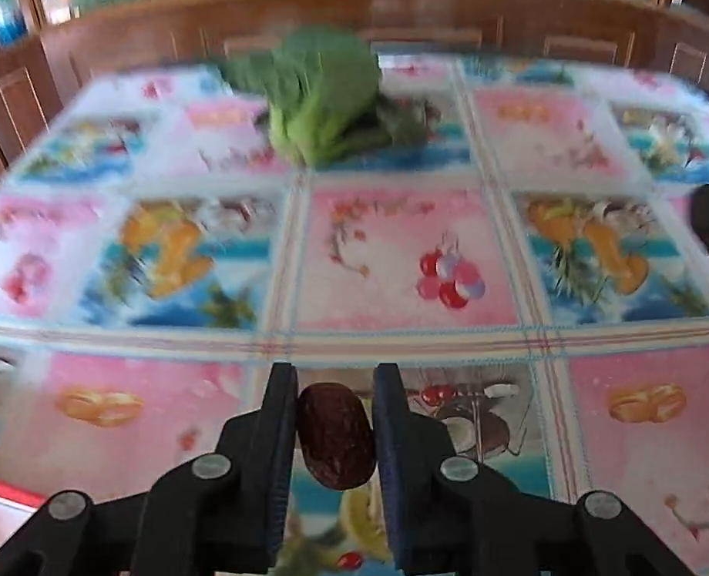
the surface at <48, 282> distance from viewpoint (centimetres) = 27
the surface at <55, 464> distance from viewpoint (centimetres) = 19
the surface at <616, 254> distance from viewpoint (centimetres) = 28
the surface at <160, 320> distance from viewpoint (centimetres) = 25
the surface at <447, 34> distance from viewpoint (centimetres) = 103
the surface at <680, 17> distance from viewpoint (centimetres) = 90
